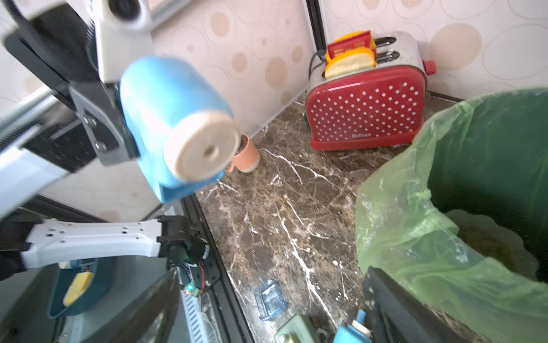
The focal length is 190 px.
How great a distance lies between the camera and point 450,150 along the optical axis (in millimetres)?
236

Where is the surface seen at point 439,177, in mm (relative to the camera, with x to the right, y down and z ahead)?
(231, 9, 266)

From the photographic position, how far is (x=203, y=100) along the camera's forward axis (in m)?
0.111

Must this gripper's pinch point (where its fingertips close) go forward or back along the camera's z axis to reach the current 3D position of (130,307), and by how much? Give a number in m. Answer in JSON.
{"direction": "back", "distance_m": 0.026}

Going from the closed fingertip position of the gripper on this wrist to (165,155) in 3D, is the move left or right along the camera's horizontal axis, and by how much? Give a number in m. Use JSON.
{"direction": "left", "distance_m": 0.061}

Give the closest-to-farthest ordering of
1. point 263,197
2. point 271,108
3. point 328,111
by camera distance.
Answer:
1. point 328,111
2. point 263,197
3. point 271,108

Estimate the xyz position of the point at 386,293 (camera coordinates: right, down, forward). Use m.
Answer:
(0.046, 0.047, 0.079)

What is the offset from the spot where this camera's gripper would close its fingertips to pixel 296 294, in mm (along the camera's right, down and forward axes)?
(48, 189, 304)

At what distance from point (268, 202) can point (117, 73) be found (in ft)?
1.411

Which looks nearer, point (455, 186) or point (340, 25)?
point (455, 186)

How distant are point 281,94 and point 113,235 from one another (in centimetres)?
69.9

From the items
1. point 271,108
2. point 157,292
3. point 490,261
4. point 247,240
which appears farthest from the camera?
point 271,108

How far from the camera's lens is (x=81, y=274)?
617 mm

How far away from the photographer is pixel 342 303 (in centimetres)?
36.1

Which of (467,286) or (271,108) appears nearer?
(467,286)

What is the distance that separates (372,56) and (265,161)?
0.393 m

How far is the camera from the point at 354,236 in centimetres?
41.4

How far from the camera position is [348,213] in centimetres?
44.6

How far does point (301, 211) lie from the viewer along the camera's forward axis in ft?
1.618

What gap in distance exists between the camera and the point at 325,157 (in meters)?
0.557

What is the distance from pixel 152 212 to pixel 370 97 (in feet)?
2.656

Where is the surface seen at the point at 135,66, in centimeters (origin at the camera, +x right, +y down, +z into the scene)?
(-8.4, -5.9, 11.7)

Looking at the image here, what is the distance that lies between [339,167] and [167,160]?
0.478 meters

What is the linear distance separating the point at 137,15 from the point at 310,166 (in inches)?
18.55

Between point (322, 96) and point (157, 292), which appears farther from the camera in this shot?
point (322, 96)

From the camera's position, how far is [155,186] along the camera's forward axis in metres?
0.128

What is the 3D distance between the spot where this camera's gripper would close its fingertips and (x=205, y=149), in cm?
7.7
